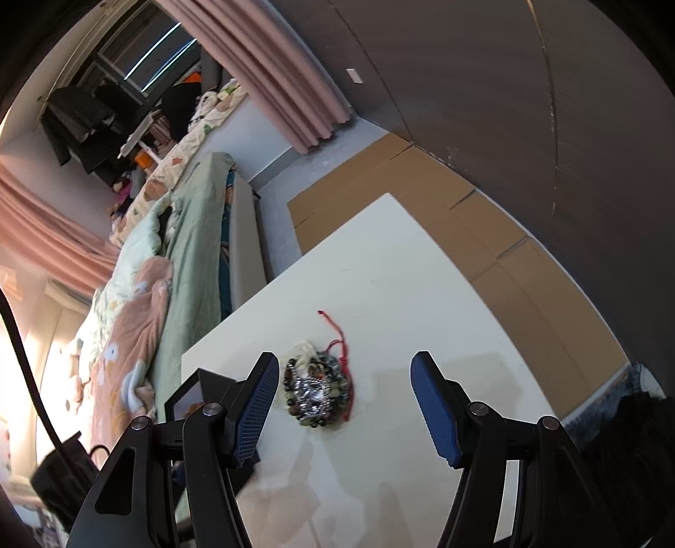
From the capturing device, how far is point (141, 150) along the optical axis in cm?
128.4

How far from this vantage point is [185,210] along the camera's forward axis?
0.92m

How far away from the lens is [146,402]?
15.36 inches

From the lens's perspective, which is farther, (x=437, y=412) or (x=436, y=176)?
(x=436, y=176)

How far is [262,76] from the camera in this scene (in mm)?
1079

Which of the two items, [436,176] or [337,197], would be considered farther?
[337,197]

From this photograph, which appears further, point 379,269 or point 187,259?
point 187,259

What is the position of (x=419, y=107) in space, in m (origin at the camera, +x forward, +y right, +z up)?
(0.743, 0.274, 0.577)

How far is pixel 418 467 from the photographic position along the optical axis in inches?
5.96

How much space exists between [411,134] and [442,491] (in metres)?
1.17

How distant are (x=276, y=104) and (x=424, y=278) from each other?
1441mm

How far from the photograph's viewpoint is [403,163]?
1032 millimetres

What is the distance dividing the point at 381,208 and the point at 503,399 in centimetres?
24.1

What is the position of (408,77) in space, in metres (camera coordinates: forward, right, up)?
(0.640, 0.218, 0.624)

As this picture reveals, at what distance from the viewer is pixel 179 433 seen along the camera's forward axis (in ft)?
0.20

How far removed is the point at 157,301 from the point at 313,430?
58.8cm

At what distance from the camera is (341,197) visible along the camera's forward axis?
1138 mm

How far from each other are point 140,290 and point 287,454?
658 mm

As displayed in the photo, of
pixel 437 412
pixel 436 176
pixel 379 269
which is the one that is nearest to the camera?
pixel 437 412

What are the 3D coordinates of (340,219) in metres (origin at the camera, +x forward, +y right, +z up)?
(1.063, 0.014, 0.224)

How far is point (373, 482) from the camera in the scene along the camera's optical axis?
162 mm

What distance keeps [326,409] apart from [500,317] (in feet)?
1.79

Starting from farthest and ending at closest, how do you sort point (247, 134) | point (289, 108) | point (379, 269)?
1. point (247, 134)
2. point (289, 108)
3. point (379, 269)
